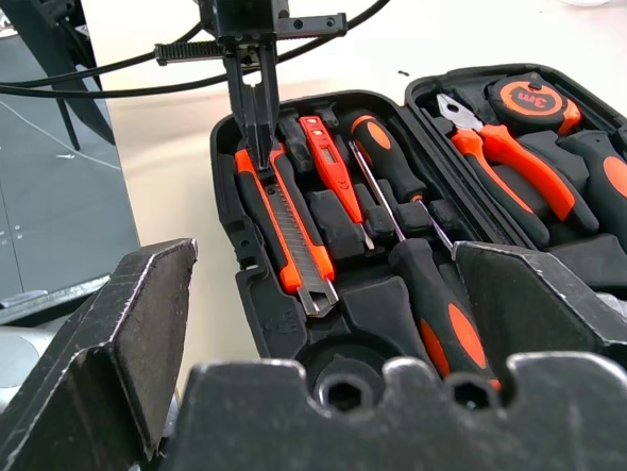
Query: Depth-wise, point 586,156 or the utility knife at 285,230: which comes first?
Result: the utility knife at 285,230
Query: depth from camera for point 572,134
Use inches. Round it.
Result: 11 in
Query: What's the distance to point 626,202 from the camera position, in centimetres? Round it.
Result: 25 cm
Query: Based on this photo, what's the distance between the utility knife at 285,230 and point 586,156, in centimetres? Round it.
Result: 20 cm
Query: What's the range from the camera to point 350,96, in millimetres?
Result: 313 mm
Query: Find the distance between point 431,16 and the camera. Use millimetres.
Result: 464 mm
